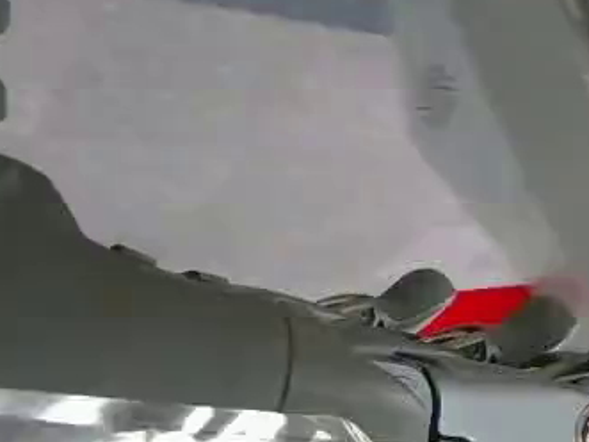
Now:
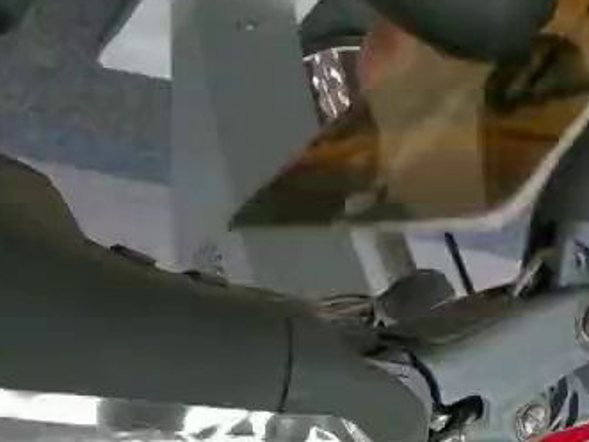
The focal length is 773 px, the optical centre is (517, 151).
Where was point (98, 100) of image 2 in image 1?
out of view
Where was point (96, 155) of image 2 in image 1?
[310, 6]
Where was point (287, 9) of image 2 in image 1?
out of view
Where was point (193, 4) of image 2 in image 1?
out of view
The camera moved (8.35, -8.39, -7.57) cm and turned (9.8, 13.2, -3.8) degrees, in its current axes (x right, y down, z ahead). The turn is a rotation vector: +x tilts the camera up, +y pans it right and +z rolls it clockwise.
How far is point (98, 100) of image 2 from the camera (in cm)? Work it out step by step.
Match in image 1: out of view, so can't triangulate
Depth by eye ≈ 142.8 cm
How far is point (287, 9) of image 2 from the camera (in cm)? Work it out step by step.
Match in image 1: out of view, so can't triangulate
Depth by eye ≈ 135.5 cm
